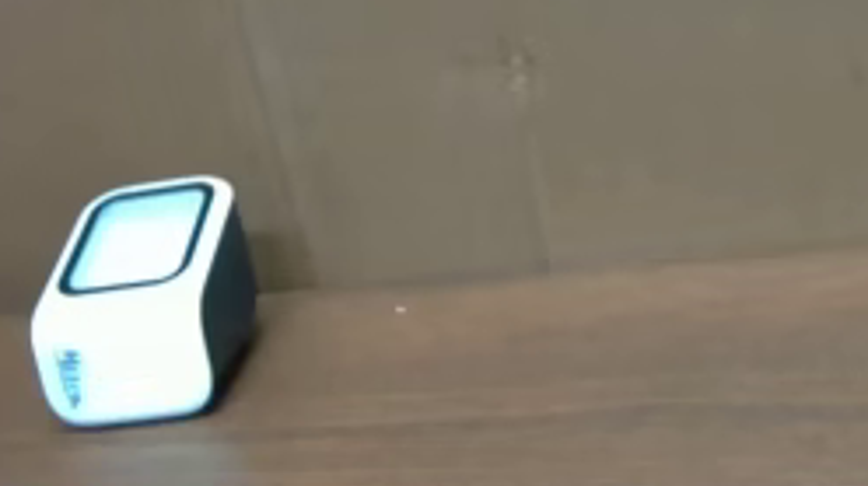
> Given a maximum jaw aperture of 5.1 centimetres, is the white box-shaped scanner too wide to be grasped between the jaws?
yes
> State which way the white box-shaped scanner must move sideways for it to be horizontally centred in the photo.
right
